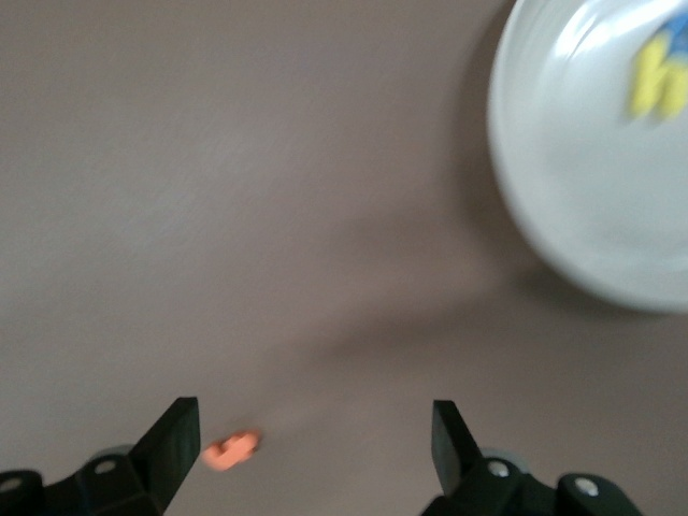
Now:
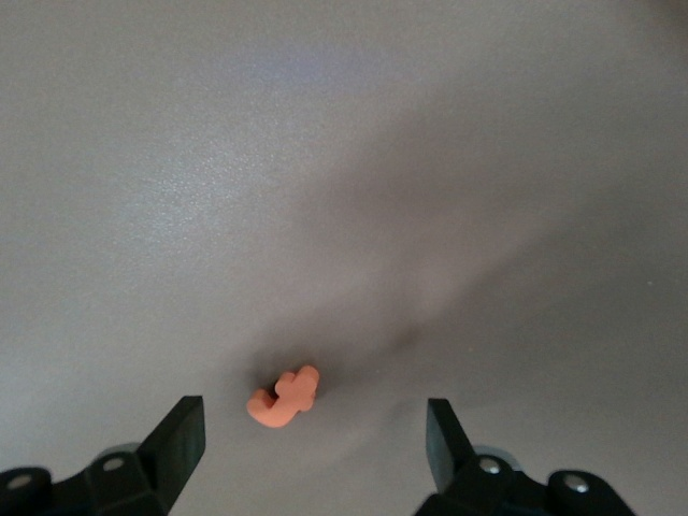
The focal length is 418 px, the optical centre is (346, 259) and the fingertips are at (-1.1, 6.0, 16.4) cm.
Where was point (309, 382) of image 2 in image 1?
[248, 443]
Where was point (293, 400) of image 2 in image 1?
[236, 453]
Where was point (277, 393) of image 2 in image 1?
[225, 448]
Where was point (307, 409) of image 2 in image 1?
[246, 459]
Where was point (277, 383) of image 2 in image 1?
[226, 442]
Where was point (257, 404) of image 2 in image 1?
[210, 454]
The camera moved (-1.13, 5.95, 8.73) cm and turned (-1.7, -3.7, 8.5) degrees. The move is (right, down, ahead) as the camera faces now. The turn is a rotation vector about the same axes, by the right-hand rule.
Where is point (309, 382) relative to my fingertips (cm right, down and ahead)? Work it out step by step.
In image 1: (248, 443)
Lens distortion: small
Without the rotation = (248, 443) rotated by (1.7, 3.7, -8.5) degrees = (304, 437)
Shift in y = 437 − 382 = 55 px
Pixels from centre = 437 − 259 = 178 px
Depth = (focal length × move down − pixels from centre × move ahead) ÷ shift = (418 × 5.95 − 178 × 8.73) ÷ 55 = (2487.1 − 1553.94) ÷ 55 = 933.16 ÷ 55 = 17.0 cm
Right of the camera = (x − centre x) × depth ÷ focal length = (309 − 346) × 17.0 ÷ 418 = -1.5 cm
Down from the camera = (y − centre y) × depth ÷ focal length = (382 − 259) × 17.0 ÷ 418 = 5.0 cm
From the fingertips = (right, down, depth) − fingertips = (-1.5, 5.0, 17.0) − (-1.1, 6.0, 16.4) = (-0.4, -1.0, 0.6) cm
Between the fingers? maybe
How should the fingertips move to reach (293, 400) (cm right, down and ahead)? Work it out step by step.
In image 1: (236, 453)
Lens distortion: small
Without the rotation = (236, 453) rotated by (1.7, 3.7, -8.5) degrees = (294, 448)
Shift in y = 448 − 400 = 48 px
Pixels from centre = 448 − 259 = 189 px
Depth = (focal length × move down − pixels from centre × move ahead) ÷ shift = (418 × 5.95 − 189 × 8.73) ÷ 48 = (2487.1 − 1649.97) ÷ 48 = 837.13 ÷ 48 = 17.4 cm
Right of the camera = (x − centre x) × depth ÷ focal length = (293 − 346) × 17.4 ÷ 418 = -2.2 cm
Down from the camera = (y − centre y) × depth ÷ focal length = (400 − 259) × 17.4 ÷ 418 = 5.9 cm
From the fingertips = (right, down, depth) − fingertips = (-2.2, 5.9, 17.4) − (-1.1, 6.0, 16.4) = (-1.1, -0.1, 1.0) cm
Between the fingers? maybe
